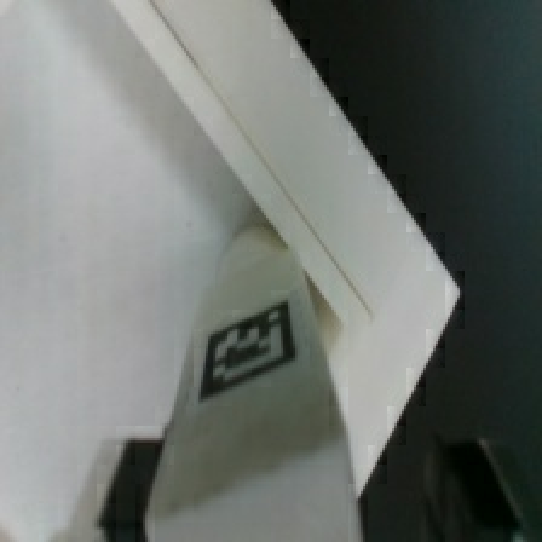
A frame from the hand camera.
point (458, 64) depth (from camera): 14.1 cm
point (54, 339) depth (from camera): 14.3 cm
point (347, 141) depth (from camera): 11.6 cm
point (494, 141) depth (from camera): 14.7 cm
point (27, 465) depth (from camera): 14.9 cm
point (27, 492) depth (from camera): 15.0 cm
